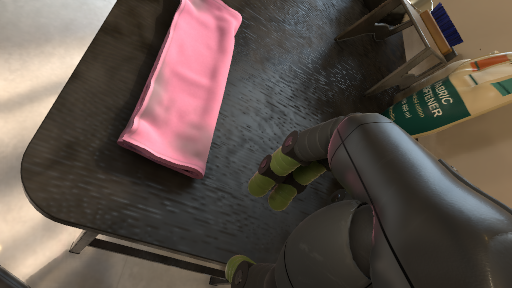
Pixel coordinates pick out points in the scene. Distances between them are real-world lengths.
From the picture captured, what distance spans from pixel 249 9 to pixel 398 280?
0.50 meters

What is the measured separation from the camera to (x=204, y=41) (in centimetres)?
41.4

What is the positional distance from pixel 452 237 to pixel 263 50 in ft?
1.48

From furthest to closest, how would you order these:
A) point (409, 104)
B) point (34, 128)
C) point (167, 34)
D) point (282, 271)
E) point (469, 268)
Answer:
point (34, 128) > point (409, 104) > point (167, 34) > point (282, 271) > point (469, 268)

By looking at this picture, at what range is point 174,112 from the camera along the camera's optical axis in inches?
13.57

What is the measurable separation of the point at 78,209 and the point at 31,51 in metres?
0.98

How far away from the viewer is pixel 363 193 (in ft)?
0.33

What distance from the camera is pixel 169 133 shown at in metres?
0.34

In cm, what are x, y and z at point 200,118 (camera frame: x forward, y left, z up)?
(35.9, 6.4, 2.9)

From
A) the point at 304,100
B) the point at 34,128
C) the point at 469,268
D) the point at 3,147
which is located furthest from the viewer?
the point at 34,128

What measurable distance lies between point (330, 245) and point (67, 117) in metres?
0.29

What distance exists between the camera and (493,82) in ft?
1.50

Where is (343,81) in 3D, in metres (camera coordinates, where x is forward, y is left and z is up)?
(0.582, -0.163, 0.117)

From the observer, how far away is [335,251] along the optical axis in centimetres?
9.4

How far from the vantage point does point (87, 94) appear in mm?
313

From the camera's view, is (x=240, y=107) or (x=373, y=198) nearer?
(x=373, y=198)

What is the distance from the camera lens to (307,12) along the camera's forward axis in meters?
0.60

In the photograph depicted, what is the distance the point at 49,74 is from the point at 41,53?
0.08 meters

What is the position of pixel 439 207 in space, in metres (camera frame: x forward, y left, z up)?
(0.076, -0.045, -0.016)

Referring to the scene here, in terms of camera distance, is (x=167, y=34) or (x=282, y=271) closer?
(x=282, y=271)

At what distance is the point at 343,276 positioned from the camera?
0.09 meters

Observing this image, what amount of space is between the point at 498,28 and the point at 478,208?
0.78 m
